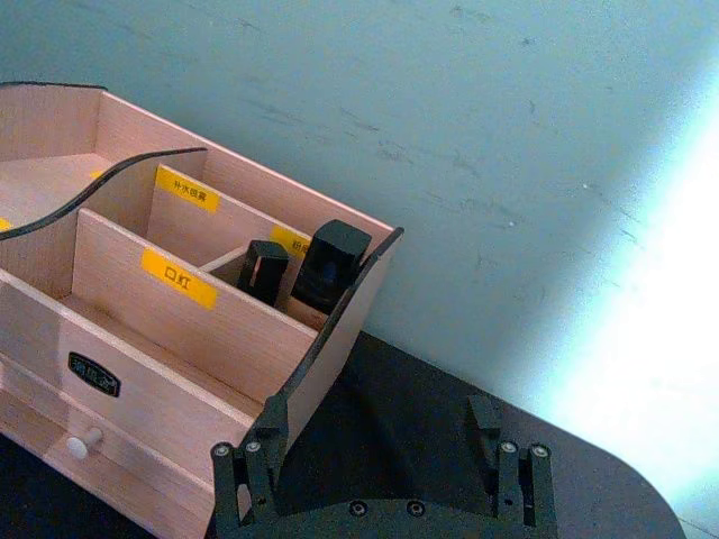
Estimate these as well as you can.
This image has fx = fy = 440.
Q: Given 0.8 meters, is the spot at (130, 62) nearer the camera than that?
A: yep
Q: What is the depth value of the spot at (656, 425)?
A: 0.408 meters
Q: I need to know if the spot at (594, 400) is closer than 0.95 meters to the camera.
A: yep
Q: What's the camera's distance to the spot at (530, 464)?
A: 0.130 meters
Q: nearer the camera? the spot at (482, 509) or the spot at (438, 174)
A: the spot at (482, 509)
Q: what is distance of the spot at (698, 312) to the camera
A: 0.365 meters
